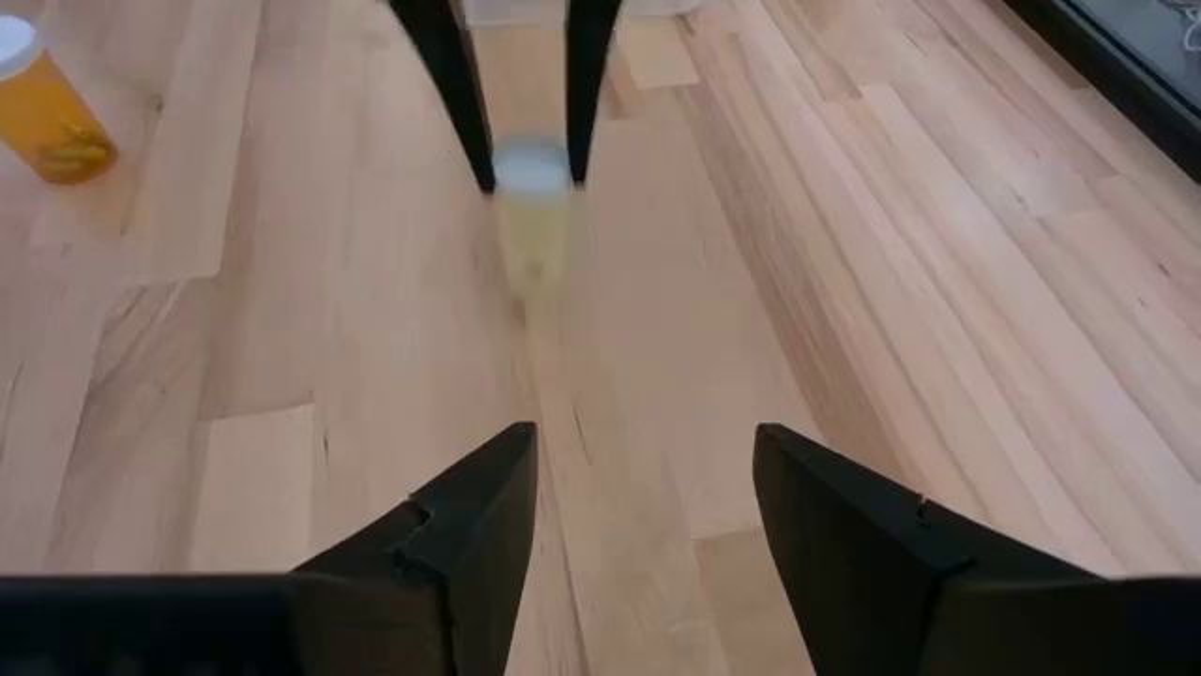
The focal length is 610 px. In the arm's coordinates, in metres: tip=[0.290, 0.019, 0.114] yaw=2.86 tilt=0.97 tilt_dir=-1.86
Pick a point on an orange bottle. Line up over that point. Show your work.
Orange bottle: pixel (45, 113)
Where the gripper would land: (623, 603)
Offset right in the picture ~ -0.281 m
Offset up in the picture ~ 0.214 m
Picture right, in the arm's axes = (cos(yaw), sin(yaw)) = (cos(2.86), sin(2.86)) = (-0.961, 0.278)
Picture up, in the arm's axes = (-sin(yaw), cos(yaw)) = (-0.278, -0.961)
Move = offset right * picture right + offset up * picture up = -0.281 * (-0.961, 0.278) + 0.214 * (-0.278, -0.961) = (0.211, -0.284) m
New position = tip + move = (0.290, 0.019) + (0.211, -0.284) = (0.501, -0.265) m
Distance to move = sqrt(0.211**2 + (-0.284)**2) = 0.354 m
Lined up already (within 0.02 m)? 0.354 >= 0.02, so no
